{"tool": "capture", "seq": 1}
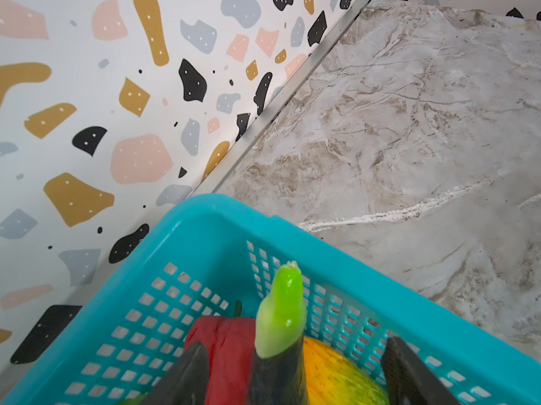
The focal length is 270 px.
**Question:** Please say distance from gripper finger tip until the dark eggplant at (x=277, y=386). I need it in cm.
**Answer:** 3.8 cm

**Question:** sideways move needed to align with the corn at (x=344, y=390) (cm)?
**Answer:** 3.1 cm right

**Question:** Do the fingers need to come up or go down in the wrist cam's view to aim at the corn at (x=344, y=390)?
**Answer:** down

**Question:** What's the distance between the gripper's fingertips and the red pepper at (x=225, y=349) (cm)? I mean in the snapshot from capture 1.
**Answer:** 9.4 cm

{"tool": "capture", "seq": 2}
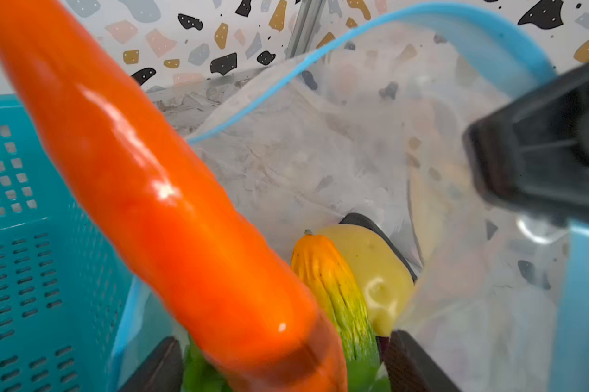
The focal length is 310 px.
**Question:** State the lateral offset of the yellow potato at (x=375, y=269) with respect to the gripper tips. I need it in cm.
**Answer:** 6.9 cm right

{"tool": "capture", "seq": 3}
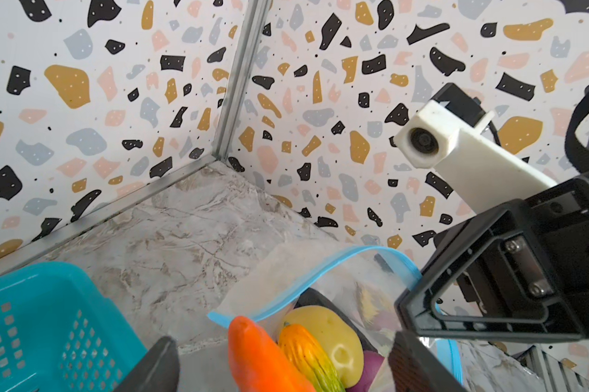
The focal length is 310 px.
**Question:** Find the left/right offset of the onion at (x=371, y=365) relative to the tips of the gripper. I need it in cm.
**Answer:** 9.5 cm right

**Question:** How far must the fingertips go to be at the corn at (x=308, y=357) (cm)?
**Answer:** 20.7 cm

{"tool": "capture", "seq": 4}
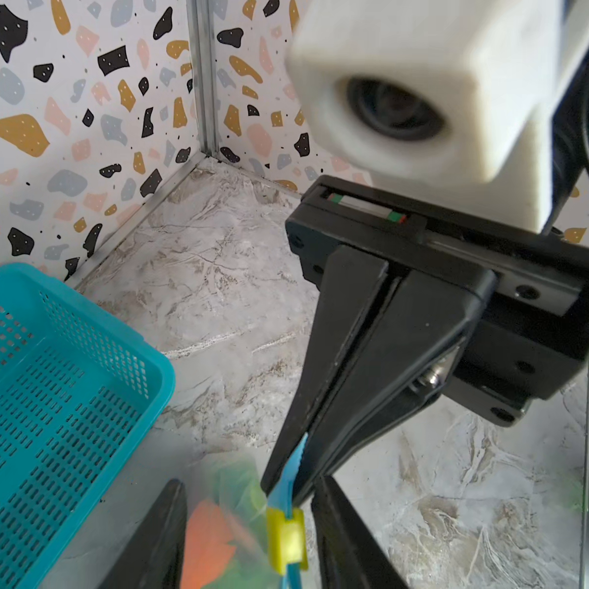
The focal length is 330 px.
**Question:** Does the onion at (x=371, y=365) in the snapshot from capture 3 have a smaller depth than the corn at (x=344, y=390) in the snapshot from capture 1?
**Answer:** no

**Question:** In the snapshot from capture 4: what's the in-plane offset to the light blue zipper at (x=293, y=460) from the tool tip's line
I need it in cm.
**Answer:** 1.4 cm right and 0.5 cm up

